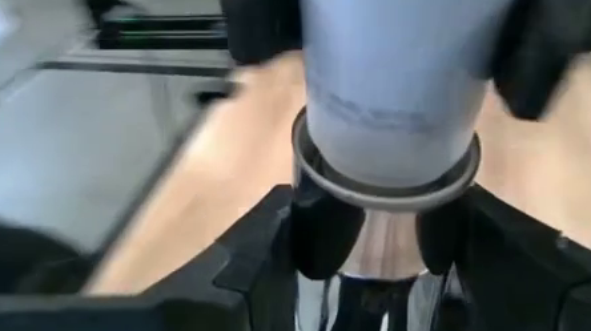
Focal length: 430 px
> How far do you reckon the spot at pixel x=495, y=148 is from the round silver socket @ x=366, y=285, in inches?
13.3
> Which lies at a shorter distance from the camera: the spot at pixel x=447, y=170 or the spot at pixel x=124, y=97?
spot at pixel x=447, y=170
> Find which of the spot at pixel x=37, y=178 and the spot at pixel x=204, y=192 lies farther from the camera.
spot at pixel x=37, y=178
